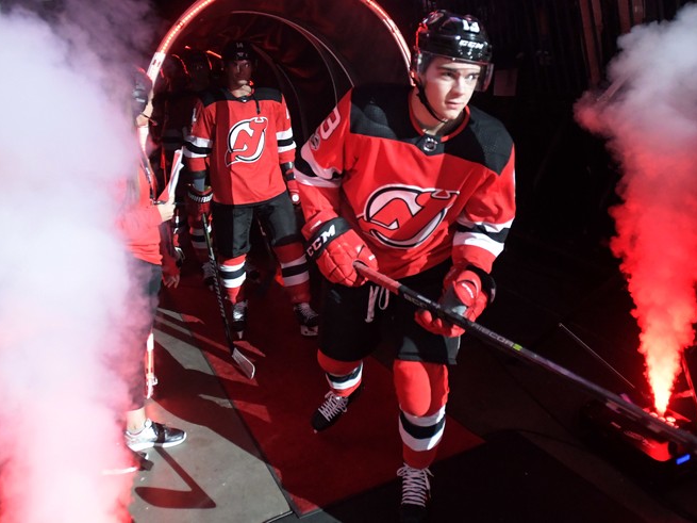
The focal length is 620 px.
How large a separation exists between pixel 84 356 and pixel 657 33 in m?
3.73

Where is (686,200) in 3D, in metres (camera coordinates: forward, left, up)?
(3.48, -1.98, 0.36)

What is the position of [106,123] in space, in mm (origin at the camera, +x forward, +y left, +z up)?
(2590, 980, 564)

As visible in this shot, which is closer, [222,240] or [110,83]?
[110,83]

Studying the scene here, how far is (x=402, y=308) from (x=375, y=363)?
1.56 metres

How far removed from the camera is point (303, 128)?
6891 millimetres

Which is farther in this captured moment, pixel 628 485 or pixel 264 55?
pixel 264 55

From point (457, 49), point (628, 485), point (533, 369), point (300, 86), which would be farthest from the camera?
point (300, 86)

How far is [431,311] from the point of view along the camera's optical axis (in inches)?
93.6

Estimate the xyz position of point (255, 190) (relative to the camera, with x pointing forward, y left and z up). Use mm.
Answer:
(4664, 686, 532)

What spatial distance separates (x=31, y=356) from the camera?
8.26 feet

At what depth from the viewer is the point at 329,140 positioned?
8.96 feet

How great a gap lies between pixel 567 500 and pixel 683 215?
1792 mm

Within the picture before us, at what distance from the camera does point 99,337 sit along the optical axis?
2834 mm

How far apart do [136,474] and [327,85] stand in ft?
13.5

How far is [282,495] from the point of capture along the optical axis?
300cm

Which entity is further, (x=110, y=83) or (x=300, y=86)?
(x=300, y=86)

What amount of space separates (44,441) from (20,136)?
124 centimetres

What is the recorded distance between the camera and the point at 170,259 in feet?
16.7

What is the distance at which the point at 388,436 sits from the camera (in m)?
3.47

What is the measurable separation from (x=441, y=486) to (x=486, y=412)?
754 mm

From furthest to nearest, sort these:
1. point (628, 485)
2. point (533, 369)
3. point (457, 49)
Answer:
point (533, 369)
point (628, 485)
point (457, 49)

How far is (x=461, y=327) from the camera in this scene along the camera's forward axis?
7.43 ft
